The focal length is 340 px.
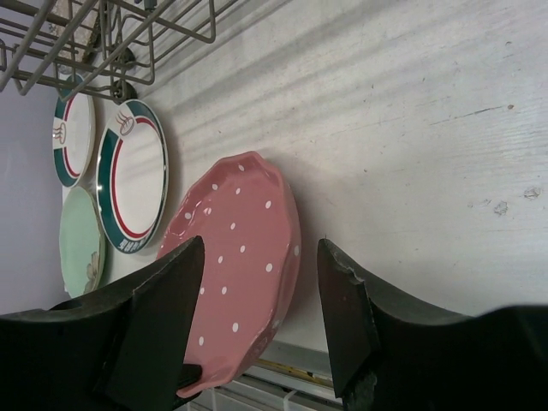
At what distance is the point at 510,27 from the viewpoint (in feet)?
0.585

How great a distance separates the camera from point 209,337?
259 mm

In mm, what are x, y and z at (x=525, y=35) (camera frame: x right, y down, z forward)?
(132, -92, 174)

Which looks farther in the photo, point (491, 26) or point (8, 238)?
point (8, 238)

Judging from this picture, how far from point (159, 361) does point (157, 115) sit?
1.281ft

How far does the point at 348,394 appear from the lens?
91 mm

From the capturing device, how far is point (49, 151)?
0.705m

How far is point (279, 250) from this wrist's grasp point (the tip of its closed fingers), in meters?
0.086

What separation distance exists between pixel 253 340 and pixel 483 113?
18.9 centimetres

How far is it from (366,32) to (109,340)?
0.809 feet

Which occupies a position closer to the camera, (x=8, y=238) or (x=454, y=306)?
(x=454, y=306)

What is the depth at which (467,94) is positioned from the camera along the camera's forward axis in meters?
0.193

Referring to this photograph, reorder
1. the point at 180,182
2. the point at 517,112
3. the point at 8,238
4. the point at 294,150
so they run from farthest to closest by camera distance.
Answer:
the point at 8,238 > the point at 180,182 > the point at 294,150 > the point at 517,112

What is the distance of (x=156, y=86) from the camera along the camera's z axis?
42.9 centimetres

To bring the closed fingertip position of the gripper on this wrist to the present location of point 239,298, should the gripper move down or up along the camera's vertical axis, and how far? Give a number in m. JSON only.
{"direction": "down", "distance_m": 0.049}

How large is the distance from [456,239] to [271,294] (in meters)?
0.121

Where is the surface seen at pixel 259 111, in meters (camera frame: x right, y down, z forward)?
(-0.013, -0.090, 0.306)

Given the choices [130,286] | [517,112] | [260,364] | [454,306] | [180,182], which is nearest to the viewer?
[130,286]

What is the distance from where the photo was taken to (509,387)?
0.113ft

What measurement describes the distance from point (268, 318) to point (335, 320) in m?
0.104

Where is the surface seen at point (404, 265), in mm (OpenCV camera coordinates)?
(85, 36, 217)

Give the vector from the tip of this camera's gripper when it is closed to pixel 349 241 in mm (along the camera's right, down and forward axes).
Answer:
(61, 6, 94)

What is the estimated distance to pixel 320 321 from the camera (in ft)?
0.858

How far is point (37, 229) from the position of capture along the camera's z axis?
67.8 cm

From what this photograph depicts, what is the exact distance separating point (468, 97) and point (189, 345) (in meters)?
0.263

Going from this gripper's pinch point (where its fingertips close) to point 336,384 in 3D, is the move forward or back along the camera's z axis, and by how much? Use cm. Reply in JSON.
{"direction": "back", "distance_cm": 4.2}

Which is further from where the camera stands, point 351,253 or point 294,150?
point 294,150
